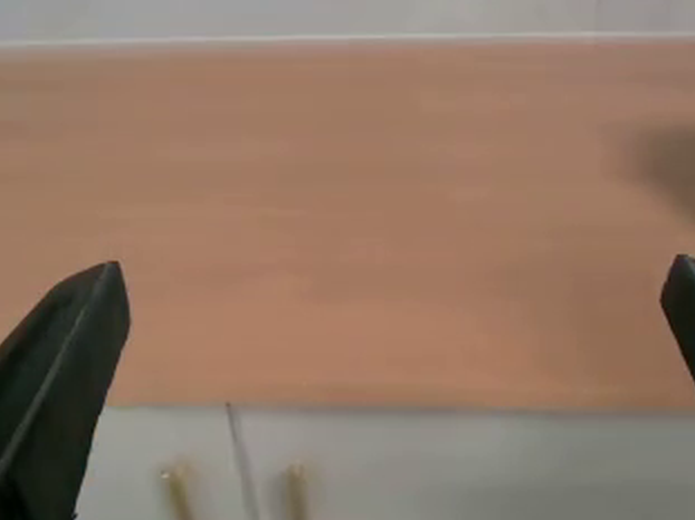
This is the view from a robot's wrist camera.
Input: How far from pixel 351,177 is pixel 689,170, in centimeters?
Output: ~28.4 cm
Input: Work out how far pixel 351,177 is from the camera's viewpoint. Report lengths in centimeters.
Output: ~61.8 cm
Input: How far does pixel 401,347 lie from the point of view of this shot, in centimeters?
Output: ~44.0 cm
